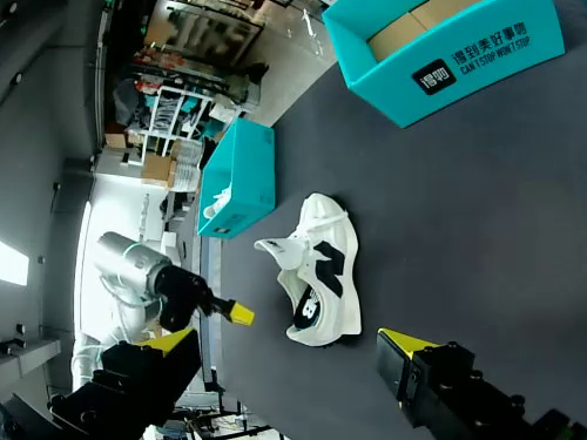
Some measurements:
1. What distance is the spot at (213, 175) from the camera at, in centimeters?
100.5cm
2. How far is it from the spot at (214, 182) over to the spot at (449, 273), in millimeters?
932mm
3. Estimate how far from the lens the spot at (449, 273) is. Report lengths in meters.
0.286m
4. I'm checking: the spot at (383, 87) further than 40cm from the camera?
no
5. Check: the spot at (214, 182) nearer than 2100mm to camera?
yes
